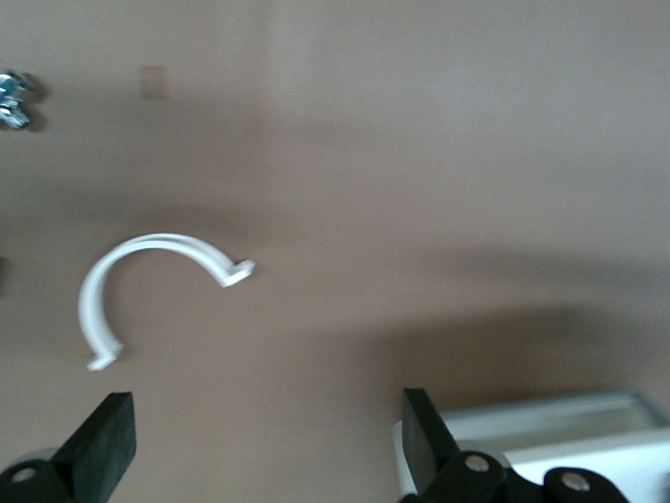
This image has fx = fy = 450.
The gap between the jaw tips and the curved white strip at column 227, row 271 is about 11.4 in.
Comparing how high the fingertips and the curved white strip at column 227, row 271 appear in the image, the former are lower.
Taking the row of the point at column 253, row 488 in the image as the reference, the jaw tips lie above it.
